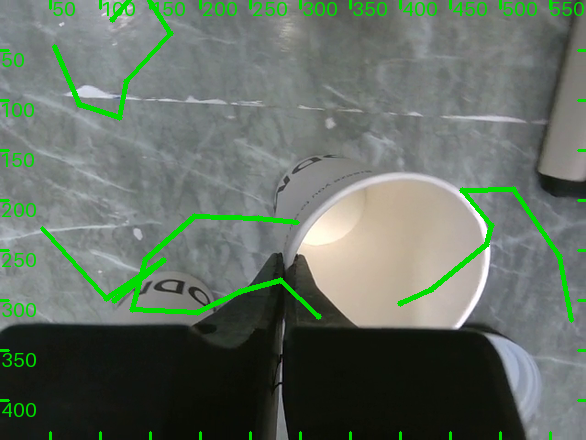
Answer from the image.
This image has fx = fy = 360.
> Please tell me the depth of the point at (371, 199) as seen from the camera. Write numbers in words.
twenty-two centimetres
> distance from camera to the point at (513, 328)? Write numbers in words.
thirty-one centimetres
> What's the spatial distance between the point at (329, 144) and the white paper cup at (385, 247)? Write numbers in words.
eight centimetres
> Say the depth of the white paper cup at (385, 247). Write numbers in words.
twenty centimetres
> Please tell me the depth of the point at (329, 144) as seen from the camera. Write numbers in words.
twenty-three centimetres
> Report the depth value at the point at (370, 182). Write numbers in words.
twelve centimetres
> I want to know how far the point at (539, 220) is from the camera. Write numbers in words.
twenty-eight centimetres
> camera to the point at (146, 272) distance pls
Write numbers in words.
twenty-five centimetres
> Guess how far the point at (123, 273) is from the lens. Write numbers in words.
twenty-four centimetres
